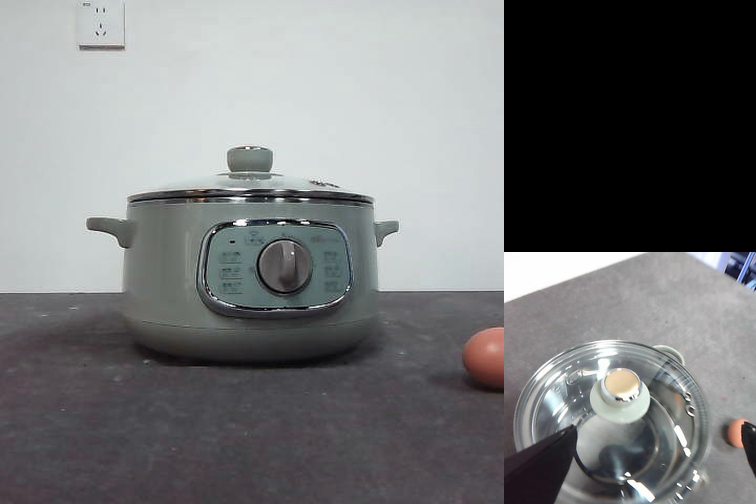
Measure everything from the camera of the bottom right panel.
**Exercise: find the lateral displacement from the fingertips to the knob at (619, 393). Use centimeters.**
left 4.4 centimeters

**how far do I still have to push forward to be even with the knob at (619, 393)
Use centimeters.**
13.1 centimeters

